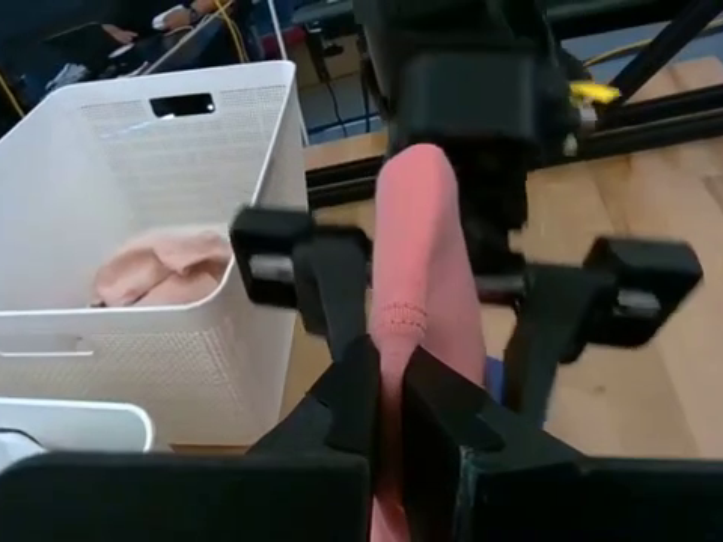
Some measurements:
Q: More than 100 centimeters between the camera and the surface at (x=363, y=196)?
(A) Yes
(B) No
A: (B)
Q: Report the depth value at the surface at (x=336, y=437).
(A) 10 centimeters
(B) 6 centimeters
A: (B)
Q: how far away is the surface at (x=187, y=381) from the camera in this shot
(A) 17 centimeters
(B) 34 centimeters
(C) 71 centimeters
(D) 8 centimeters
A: (B)
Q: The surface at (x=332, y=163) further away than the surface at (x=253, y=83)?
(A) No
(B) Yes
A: (B)
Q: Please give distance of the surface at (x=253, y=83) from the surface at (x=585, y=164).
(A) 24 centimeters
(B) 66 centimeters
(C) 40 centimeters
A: (C)
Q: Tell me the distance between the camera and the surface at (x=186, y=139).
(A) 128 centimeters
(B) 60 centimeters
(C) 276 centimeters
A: (B)
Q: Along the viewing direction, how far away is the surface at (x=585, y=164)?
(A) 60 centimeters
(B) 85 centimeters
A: (A)
